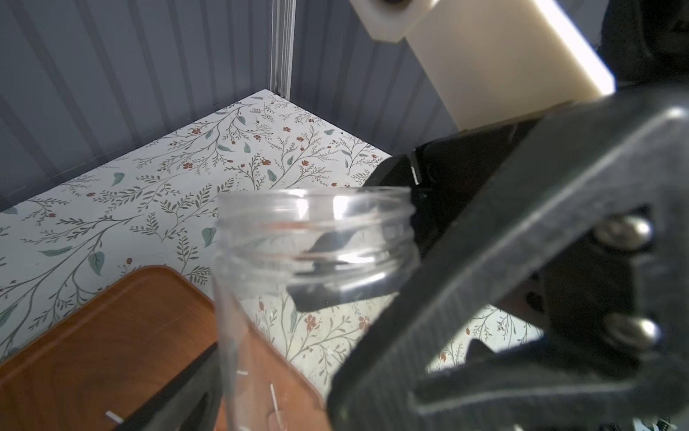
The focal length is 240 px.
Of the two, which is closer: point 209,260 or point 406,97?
point 209,260

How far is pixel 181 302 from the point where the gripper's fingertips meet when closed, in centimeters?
26.3

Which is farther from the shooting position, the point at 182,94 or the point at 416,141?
the point at 416,141

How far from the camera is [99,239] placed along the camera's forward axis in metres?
0.298

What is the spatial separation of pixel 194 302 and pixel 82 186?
0.774 feet

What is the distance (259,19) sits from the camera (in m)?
0.511

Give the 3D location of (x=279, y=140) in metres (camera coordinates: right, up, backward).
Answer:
(-0.134, 0.143, -0.502)

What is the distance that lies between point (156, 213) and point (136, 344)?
0.542 feet

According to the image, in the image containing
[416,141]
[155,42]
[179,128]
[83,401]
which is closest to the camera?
[83,401]

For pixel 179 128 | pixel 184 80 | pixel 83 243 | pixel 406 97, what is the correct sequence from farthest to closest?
pixel 406 97 > pixel 179 128 > pixel 184 80 > pixel 83 243

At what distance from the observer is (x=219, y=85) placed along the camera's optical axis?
0.498m

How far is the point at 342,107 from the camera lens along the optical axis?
62.1 cm

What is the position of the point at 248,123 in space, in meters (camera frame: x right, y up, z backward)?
(-0.202, 0.182, -0.512)

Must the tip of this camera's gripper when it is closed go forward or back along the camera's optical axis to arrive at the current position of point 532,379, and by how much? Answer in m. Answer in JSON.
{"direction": "back", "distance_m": 0.044}

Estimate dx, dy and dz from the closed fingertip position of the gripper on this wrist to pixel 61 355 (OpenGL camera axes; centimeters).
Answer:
(-26.5, -7.2, -13.0)

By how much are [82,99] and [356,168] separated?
1.375 ft

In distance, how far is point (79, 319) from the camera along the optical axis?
0.797 ft

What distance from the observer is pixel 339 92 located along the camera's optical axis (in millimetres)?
602

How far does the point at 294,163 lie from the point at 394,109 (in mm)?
271

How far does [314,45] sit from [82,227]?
1.756 feet

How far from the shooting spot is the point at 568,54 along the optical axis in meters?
0.064

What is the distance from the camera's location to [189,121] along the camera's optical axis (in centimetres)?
47.3

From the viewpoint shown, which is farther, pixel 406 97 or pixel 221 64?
pixel 406 97

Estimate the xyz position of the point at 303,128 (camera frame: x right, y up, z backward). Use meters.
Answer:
(-0.093, 0.184, -0.549)

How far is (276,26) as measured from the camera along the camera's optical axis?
21.75 inches

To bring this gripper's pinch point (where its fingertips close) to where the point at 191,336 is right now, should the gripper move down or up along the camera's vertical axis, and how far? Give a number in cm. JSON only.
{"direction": "down", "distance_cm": 7.2}
